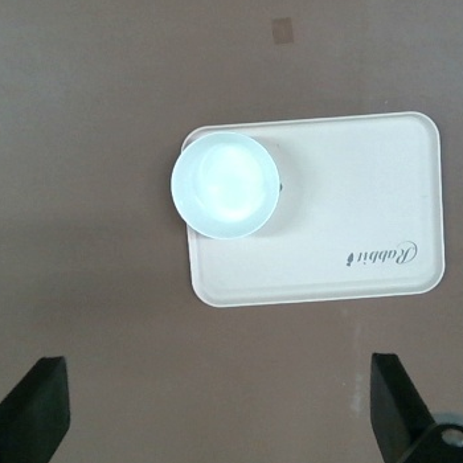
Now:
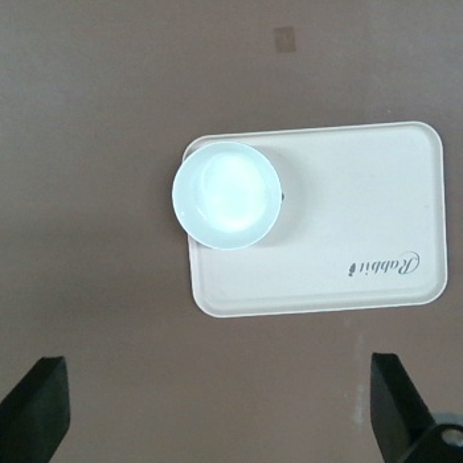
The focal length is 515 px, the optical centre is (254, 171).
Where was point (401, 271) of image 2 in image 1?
[399, 261]
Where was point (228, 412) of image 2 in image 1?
[227, 400]
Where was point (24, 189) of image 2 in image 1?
[24, 180]
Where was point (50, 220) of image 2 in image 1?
[50, 211]
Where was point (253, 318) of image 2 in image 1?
[252, 307]
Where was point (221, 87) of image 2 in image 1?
[219, 79]
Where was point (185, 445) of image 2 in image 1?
[185, 433]
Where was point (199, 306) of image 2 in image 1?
[198, 296]
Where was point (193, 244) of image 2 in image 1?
[192, 234]
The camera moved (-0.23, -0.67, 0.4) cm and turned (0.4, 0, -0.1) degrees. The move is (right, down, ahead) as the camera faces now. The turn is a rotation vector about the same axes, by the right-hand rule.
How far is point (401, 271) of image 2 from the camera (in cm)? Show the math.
Match in image 1: (399, 261)
Lens distortion: small
Without the rotation = (399, 261) rotated by (-0.4, 0, 0.1) degrees = (399, 265)
Disparity in y = 265 - 271 = -6 px, too small to triangulate
Depth by eye ~ 61.5 cm
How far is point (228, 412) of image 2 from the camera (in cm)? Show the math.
Match in image 1: (227, 400)
Lens distortion: small
Without the rotation = (227, 400) rotated by (-0.4, 0, 0.1) degrees = (227, 404)
Disparity in y = 404 - 412 = -8 px, too small to triangulate
Depth by eye ~ 63.2 cm
